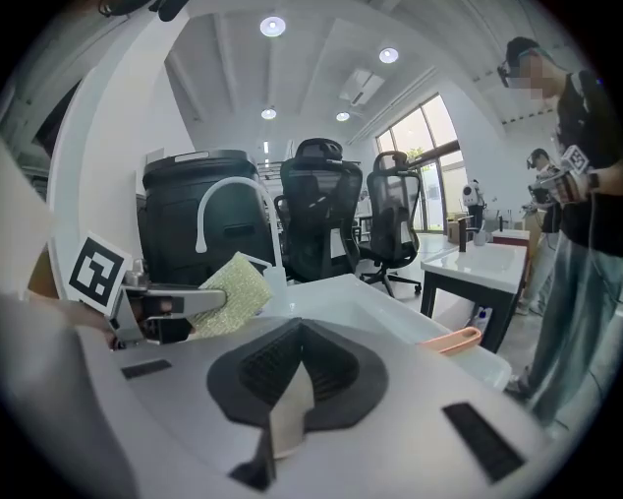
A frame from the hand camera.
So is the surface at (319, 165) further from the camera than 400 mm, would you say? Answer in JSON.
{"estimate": true}
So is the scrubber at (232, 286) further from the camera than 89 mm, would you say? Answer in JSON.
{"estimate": true}
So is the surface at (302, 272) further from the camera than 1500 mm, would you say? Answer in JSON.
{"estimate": false}
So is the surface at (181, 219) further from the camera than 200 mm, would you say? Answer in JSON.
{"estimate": true}
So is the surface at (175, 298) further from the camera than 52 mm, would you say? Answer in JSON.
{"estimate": true}
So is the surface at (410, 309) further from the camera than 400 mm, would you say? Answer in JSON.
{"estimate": false}
